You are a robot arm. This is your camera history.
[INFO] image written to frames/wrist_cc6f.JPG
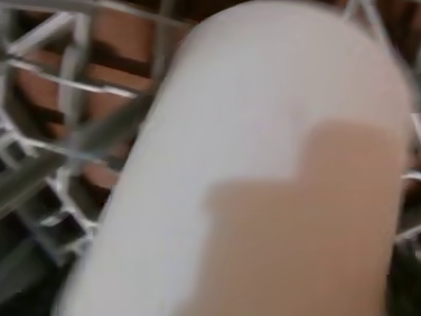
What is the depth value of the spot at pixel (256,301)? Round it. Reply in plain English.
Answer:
The z-distance from the camera to the spot at pixel (256,301) is 7 centimetres.
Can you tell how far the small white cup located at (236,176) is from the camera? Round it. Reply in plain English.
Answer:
The z-distance from the camera to the small white cup located at (236,176) is 7 centimetres.
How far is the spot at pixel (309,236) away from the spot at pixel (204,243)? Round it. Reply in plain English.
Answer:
The spot at pixel (309,236) and the spot at pixel (204,243) are 2 centimetres apart.
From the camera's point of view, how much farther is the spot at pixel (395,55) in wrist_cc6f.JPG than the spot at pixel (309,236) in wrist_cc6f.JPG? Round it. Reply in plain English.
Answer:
The depth of the spot at pixel (395,55) in wrist_cc6f.JPG exceeds that of the spot at pixel (309,236) in wrist_cc6f.JPG by 9 centimetres.
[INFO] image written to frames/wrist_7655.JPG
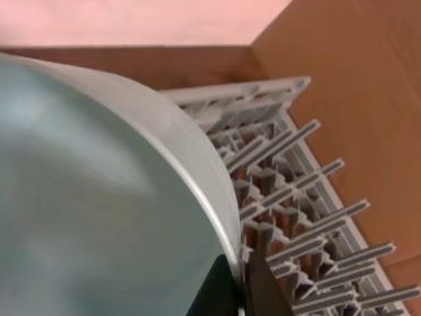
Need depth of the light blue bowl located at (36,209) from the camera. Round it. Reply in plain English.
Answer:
From the viewpoint of this photo, the light blue bowl located at (36,209) is 14 centimetres away.
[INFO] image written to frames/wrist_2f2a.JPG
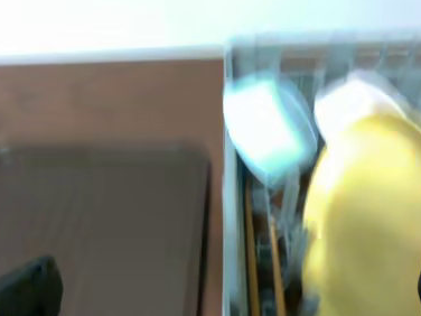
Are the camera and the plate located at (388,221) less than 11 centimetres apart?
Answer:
No.
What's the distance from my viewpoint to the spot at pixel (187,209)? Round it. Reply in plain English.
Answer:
The distance from the camera to the spot at pixel (187,209) is 41 centimetres.
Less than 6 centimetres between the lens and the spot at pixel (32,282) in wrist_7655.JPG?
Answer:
No.
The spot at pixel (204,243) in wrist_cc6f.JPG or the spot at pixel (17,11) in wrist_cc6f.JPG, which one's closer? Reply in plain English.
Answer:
Between the spot at pixel (17,11) in wrist_cc6f.JPG and the spot at pixel (204,243) in wrist_cc6f.JPG, the lens is nearest to the spot at pixel (204,243) in wrist_cc6f.JPG.
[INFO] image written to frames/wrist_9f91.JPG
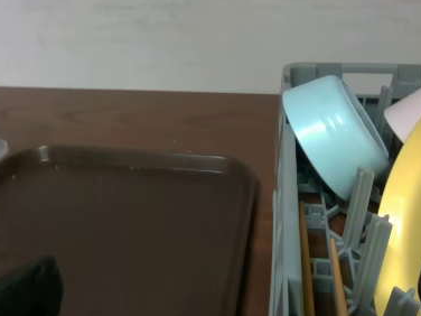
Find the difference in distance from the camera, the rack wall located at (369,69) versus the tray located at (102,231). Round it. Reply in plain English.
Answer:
The rack wall located at (369,69) is more remote from the camera than the tray located at (102,231) by 6 centimetres.
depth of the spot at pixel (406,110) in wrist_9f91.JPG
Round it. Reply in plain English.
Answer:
The distance from the camera to the spot at pixel (406,110) in wrist_9f91.JPG comes out to 31 centimetres.
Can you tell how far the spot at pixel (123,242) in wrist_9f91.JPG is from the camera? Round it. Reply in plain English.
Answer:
The estimated depth of the spot at pixel (123,242) in wrist_9f91.JPG from the camera is 33 centimetres.
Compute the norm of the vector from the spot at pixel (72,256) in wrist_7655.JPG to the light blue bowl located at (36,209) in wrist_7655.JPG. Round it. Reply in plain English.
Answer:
The estimated distance from the light blue bowl located at (36,209) in wrist_7655.JPG to the spot at pixel (72,256) in wrist_7655.JPG is 2 centimetres.
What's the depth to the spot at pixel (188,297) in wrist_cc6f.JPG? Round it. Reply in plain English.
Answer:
The depth at the spot at pixel (188,297) in wrist_cc6f.JPG is 7 centimetres.
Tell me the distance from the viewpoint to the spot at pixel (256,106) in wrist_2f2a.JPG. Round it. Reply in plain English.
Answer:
The depth of the spot at pixel (256,106) in wrist_2f2a.JPG is 35 centimetres.
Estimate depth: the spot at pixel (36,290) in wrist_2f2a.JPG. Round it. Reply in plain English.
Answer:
The z-distance from the camera to the spot at pixel (36,290) in wrist_2f2a.JPG is 9 centimetres.
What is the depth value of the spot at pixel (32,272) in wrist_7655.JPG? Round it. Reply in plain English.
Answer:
Looking through the camera, the spot at pixel (32,272) in wrist_7655.JPG is about 15 centimetres away.
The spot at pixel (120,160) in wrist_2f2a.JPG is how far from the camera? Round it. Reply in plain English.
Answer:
The distance from the camera to the spot at pixel (120,160) in wrist_2f2a.JPG comes out to 47 centimetres.
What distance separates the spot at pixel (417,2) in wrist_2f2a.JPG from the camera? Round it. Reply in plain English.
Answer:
The camera sees the spot at pixel (417,2) in wrist_2f2a.JPG at a depth of 54 centimetres.
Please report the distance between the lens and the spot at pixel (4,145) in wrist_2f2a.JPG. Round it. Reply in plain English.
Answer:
From where the picture was taken, the spot at pixel (4,145) in wrist_2f2a.JPG is about 51 centimetres away.
